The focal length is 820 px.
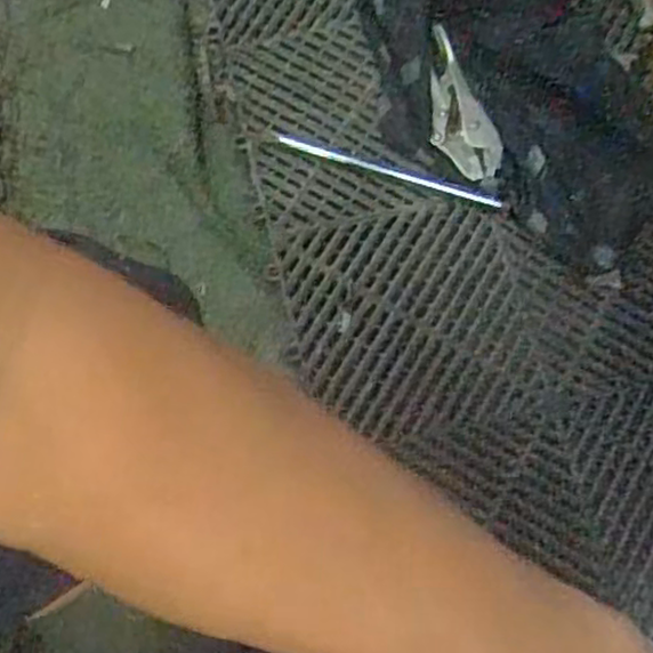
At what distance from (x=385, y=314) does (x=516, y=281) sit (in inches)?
4.73

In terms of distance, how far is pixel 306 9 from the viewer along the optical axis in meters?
0.77

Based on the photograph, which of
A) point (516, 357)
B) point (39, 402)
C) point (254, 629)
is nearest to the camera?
point (39, 402)

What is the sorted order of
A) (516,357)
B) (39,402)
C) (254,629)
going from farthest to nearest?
(516,357), (254,629), (39,402)

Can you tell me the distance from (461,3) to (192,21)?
0.25 metres

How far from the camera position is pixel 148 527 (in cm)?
23.7

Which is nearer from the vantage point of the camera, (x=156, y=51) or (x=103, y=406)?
(x=103, y=406)

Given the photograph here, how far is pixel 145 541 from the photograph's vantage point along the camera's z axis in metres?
0.24

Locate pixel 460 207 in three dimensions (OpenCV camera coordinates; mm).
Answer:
(119, -106, 729)

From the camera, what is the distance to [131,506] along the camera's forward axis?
0.23m

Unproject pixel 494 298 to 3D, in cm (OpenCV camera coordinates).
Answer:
(14.7, -2.5, 71.9)

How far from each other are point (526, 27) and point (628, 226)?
0.665ft

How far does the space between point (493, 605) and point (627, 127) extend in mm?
590

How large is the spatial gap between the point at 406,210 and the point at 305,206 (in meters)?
0.09

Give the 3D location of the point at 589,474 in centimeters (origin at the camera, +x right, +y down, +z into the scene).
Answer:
(21.9, 12.3, 69.3)

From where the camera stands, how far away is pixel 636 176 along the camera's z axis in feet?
2.43

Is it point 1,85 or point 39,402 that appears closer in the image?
point 39,402

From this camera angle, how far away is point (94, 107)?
75.3 cm

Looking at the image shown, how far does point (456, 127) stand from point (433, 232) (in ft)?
0.32

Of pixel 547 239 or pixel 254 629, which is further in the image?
pixel 547 239

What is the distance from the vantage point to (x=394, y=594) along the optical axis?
0.27 meters

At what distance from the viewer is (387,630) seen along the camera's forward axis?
26.6cm

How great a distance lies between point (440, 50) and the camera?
2.421 ft
